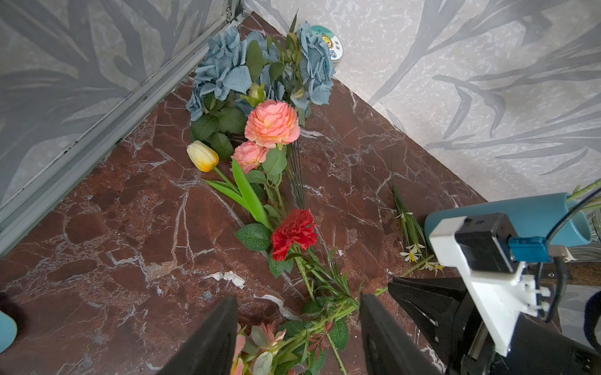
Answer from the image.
To centre the blue vase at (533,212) in the photo, should the blue vase be slid right or left, as seen from the camera?
[A] left
[B] right
A

Cutting the print down the middle and keeping only the left piece, would you still have most of the blue vase?
[A] no
[B] yes
A

